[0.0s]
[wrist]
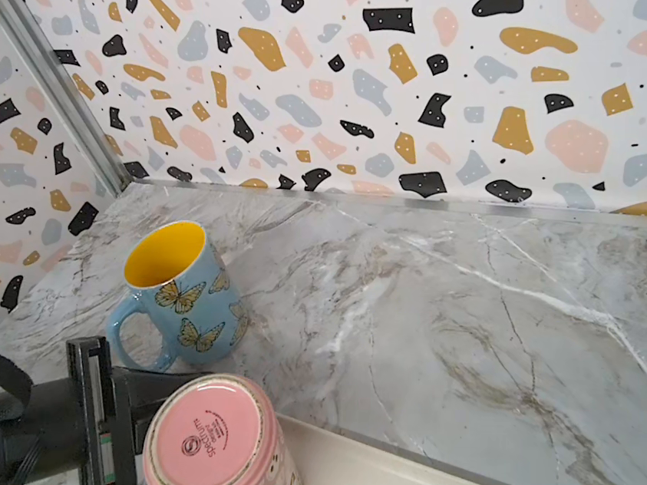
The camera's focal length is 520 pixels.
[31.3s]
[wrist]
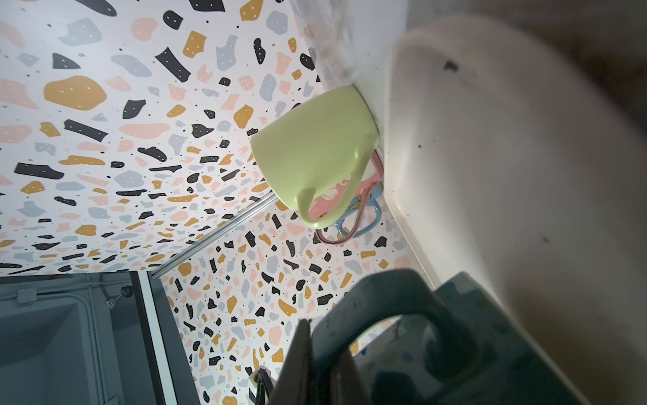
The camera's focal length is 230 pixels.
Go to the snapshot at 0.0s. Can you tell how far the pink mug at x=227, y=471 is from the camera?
Approx. 12.5 in
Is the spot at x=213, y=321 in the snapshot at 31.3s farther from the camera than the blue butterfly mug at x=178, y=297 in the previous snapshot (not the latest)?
Yes
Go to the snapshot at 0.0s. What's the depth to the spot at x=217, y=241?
Approx. 26.5 in
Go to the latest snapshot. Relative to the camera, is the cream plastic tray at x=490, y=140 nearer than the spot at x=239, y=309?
Yes
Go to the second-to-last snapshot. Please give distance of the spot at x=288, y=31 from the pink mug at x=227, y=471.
Approx. 17.1 in
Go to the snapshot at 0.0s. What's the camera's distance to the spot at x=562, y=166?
Approx. 21.4 in
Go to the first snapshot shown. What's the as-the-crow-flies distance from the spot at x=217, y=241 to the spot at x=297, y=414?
Approx. 10.9 in
